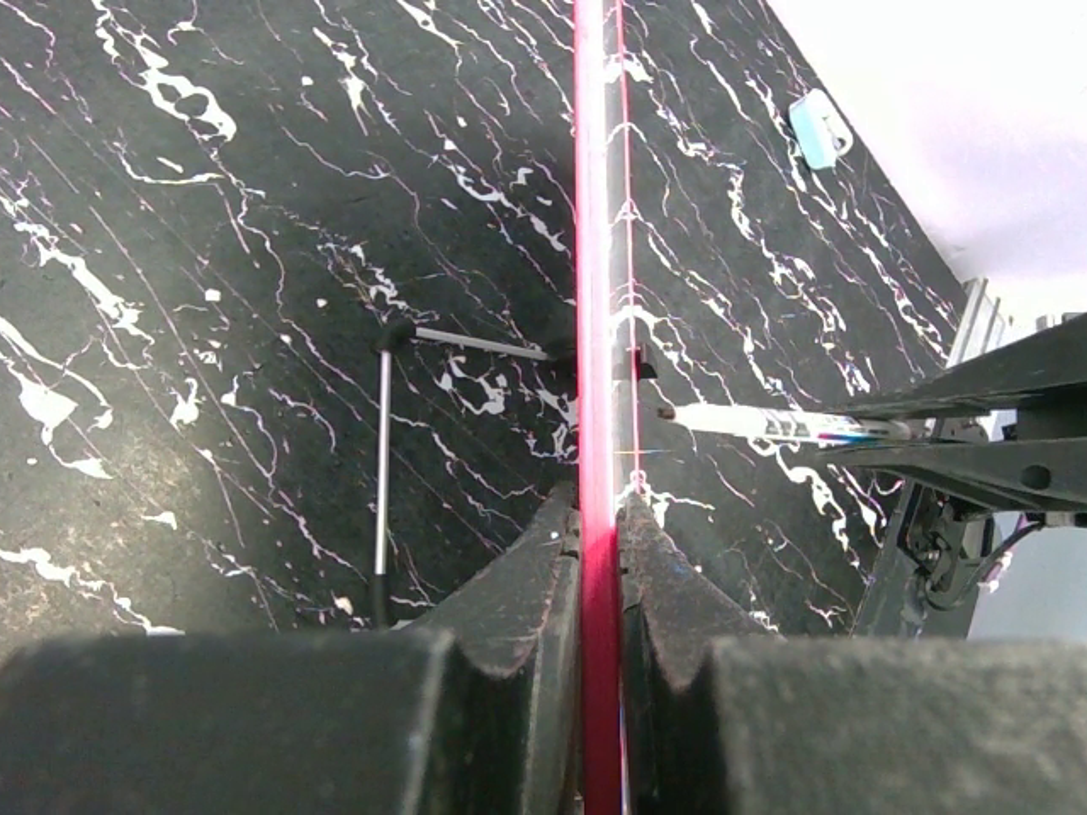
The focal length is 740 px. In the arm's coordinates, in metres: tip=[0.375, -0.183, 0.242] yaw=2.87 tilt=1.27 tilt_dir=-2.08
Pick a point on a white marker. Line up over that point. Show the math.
White marker: pixel (780, 425)
Spot straight below the gripper: (290, 583)
Gap right in the image: about 0.102 m
Gap up in the image: about 0.044 m
Image right, in the arm's axes = (cos(yaw), sin(yaw)) = (cos(2.87), sin(2.87)) = (-0.963, 0.268)
Image up, in the arm's axes = (-sin(yaw), cos(yaw)) = (-0.268, -0.963)
Move = gap right * image right + gap up * image up = 0.102 * (-0.963, 0.268) + 0.044 * (-0.268, -0.963) = (-0.110, -0.015) m
New position = tip + move = (0.375, -0.183) + (-0.110, -0.015) = (0.265, -0.198) m
Length of the move = sqrt((-0.110)^2 + (-0.015)^2) = 0.111 m
Already lined up (within 0.02 m)? 0.111 >= 0.02, so no
